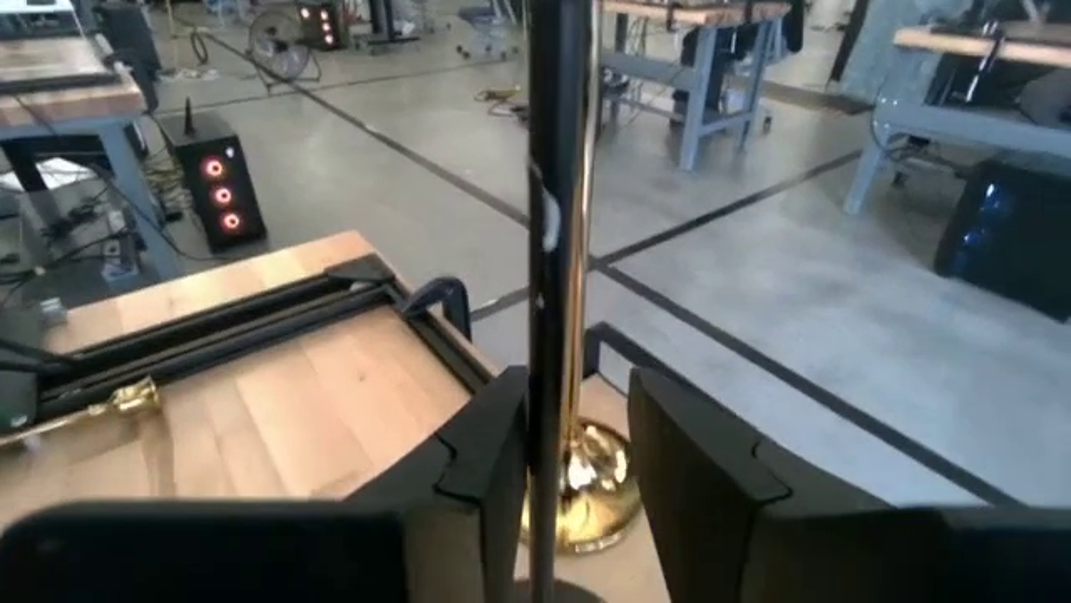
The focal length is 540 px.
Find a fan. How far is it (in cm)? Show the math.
Pixel: (280, 56)
Endpoints: (252, 63), (303, 40)
Apparent size = √((303 − 252)² + (63 − 40)²) = 56 px
Real size ≈ 55.8 cm
Distance = focal length × real size / apparent size = 540 × 55.8 / 56 = 538.1 cm
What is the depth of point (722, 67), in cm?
315.7
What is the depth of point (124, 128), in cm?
142.5
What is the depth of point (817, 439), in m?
1.501
